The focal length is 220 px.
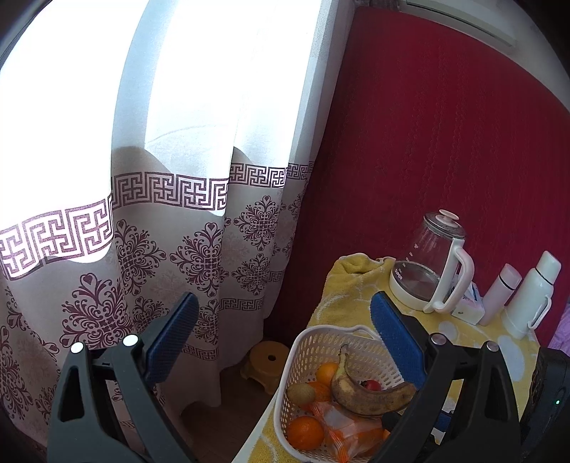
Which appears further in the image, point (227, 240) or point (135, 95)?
point (227, 240)

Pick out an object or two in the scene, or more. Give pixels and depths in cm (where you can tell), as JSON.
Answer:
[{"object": "curtain", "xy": [171, 249], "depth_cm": 33.3}, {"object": "kiwi", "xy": [301, 393], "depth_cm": 16.6}, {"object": "orange wrapper", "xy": [342, 427]}, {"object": "small red fruit", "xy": [372, 384], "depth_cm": 20.8}]

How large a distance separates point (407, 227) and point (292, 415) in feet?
2.634

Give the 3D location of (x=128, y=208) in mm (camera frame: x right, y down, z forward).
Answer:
(-233, -37, 271)

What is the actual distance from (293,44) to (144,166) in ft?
1.397

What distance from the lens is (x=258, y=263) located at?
0.594 meters

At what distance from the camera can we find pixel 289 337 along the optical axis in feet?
3.624

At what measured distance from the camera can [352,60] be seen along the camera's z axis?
74.8cm

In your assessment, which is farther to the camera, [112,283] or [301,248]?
[301,248]

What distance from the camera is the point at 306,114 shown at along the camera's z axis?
58.8 cm

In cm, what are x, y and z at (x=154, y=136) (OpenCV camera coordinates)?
(-18.3, -13.9, 25.3)

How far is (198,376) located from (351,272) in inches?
20.59

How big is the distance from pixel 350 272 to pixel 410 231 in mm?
487

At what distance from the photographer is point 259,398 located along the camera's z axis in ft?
2.520

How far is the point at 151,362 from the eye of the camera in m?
0.058

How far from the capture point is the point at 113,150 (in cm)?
21.3

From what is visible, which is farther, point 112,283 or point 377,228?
point 377,228

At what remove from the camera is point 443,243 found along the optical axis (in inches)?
13.28
